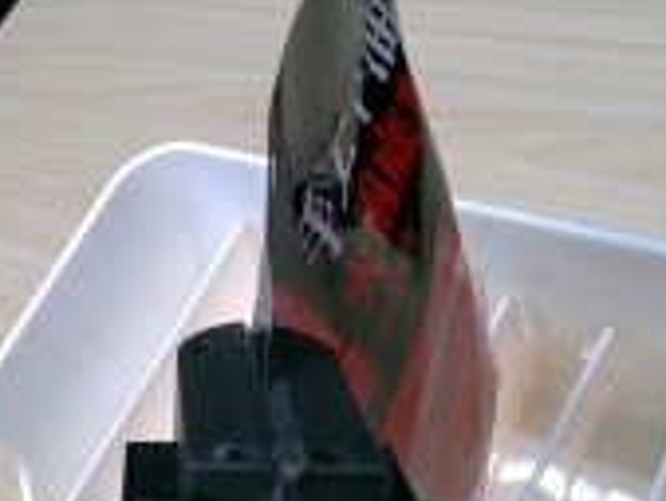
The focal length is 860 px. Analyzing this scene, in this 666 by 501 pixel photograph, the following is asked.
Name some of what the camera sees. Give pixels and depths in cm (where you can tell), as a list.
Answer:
- packet [372,230]
- ribbed white tray [116,274]: 30.6 cm

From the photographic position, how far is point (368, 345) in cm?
13.2

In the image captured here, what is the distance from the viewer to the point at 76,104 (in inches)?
18.93

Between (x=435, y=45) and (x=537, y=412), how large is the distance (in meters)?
0.191

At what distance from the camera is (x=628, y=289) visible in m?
0.252

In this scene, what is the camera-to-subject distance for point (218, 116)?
0.442m

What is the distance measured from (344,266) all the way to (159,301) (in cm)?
21.5

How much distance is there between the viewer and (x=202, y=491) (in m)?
0.076

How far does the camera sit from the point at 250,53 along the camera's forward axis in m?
0.461

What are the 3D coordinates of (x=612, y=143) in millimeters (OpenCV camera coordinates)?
(106, -41, 369)

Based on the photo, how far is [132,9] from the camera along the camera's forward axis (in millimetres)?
515

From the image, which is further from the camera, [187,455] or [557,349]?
[557,349]

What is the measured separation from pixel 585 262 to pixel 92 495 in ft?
0.542

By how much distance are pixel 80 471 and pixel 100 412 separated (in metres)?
0.023

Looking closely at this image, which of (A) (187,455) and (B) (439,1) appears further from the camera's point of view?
(B) (439,1)

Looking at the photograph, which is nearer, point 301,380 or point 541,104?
point 301,380

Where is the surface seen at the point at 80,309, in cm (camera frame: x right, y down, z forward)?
(-9.0, 2.1, 29.5)

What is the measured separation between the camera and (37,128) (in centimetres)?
48.1
